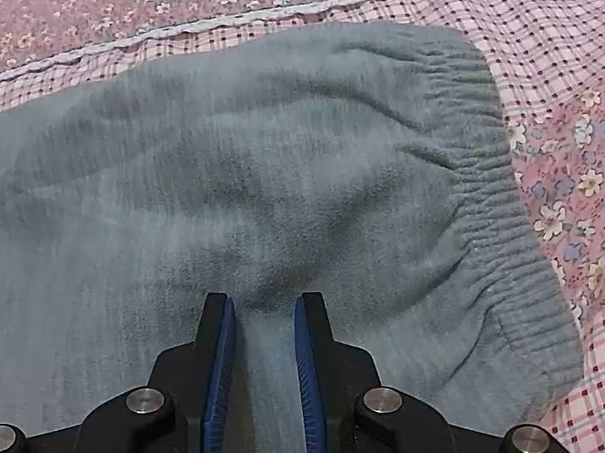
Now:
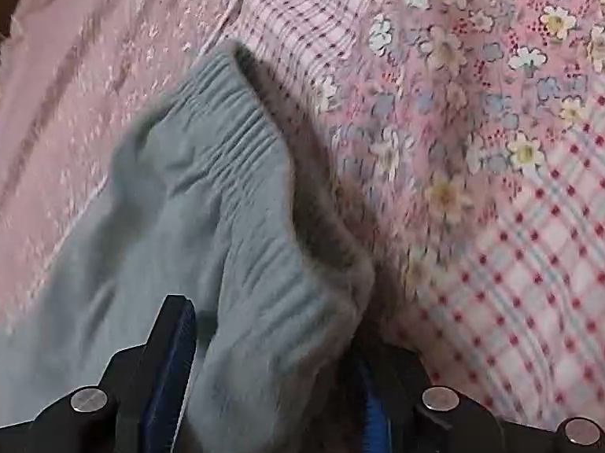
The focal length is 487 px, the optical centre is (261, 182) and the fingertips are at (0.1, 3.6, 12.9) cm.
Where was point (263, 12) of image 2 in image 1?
[467, 21]
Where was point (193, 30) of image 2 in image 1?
out of view
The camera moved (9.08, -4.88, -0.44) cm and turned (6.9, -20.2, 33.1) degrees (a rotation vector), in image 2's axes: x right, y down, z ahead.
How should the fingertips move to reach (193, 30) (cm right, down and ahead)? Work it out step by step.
Same point in image 1: out of view, so can't triangulate
Depth ≈ 22.2 cm
Right of the camera ≈ -3.3 cm
Down from the camera ≈ -7.3 cm
Offset = (right, down, depth) - fingertips = (-3.3, -7.3, 22.2) - (0.1, 3.6, 12.9) = (-3.4, -10.9, 9.3) cm
Between the fingers? no
